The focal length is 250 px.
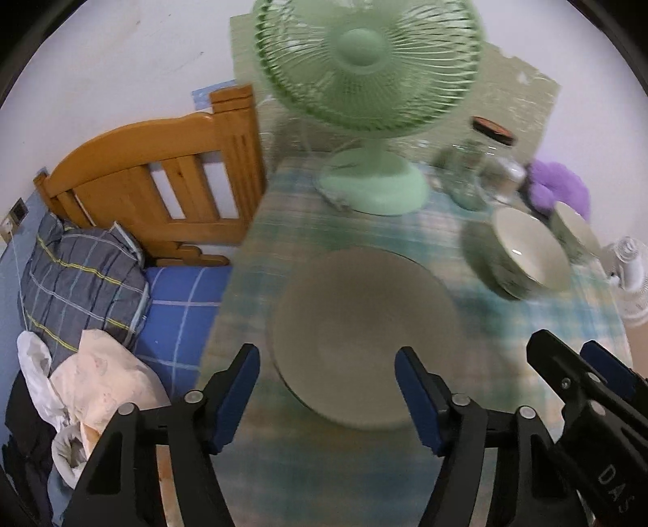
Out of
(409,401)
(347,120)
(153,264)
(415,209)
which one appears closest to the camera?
(409,401)

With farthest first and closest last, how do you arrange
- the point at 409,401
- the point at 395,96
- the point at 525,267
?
the point at 525,267, the point at 395,96, the point at 409,401

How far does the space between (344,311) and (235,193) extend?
412 mm

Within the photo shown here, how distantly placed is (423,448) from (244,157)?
0.50 m

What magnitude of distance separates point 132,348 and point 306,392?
24.67 inches

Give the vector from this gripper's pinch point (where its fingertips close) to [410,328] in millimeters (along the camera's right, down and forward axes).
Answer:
(61, -2, 41)

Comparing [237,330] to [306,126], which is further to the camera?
[306,126]

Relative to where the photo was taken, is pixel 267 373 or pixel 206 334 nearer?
pixel 267 373

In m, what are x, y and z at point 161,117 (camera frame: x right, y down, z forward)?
(-0.344, -0.345, 0.345)

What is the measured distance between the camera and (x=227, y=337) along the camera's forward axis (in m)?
0.22

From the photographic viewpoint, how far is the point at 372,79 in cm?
15.2

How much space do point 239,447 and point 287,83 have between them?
0.32 metres

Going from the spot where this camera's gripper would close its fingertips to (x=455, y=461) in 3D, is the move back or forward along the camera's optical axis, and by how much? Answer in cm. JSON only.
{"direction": "back", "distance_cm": 8.3}

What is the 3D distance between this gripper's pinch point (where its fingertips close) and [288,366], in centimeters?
2.8

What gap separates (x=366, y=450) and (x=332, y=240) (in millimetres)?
222

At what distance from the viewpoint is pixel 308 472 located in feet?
0.50

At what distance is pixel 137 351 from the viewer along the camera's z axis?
490 millimetres

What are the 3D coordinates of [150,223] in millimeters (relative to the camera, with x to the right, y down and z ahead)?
(-508, -172, 574)

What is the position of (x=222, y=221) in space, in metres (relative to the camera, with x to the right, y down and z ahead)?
(-0.260, -0.154, 0.573)

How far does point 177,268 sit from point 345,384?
0.67 m

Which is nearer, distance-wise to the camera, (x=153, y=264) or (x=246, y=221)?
(x=246, y=221)

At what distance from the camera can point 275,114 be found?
368 mm

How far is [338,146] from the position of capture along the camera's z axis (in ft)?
1.35

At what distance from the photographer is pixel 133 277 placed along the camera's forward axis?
1.783 ft

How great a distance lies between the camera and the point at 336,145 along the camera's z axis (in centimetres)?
41.1

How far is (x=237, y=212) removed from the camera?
54.4 cm

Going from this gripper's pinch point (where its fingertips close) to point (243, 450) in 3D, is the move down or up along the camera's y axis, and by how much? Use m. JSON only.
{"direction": "down", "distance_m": 0.100}
